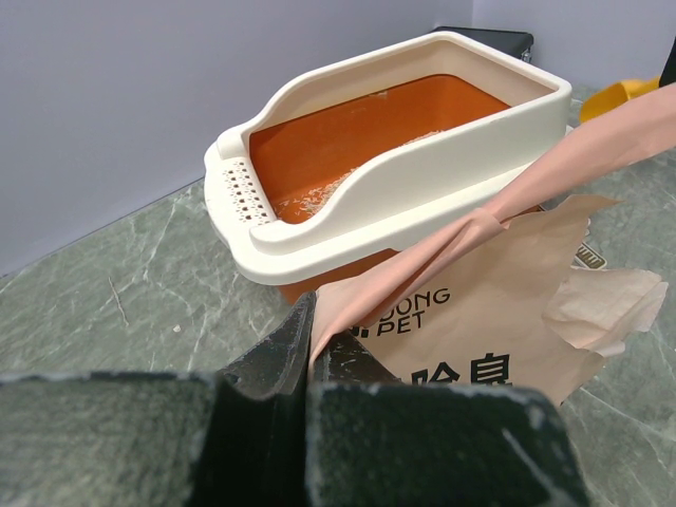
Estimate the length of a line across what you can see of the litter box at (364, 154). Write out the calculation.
Actual size ≈ 36.9 cm
Opposite edges: (221, 238), (524, 62)
Size in pixels = sqrt((524 - 221)^2 + (238 - 62)^2) = 350 px
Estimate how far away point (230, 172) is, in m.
0.487
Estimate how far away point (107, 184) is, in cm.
63.4
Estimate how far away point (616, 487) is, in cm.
30.2
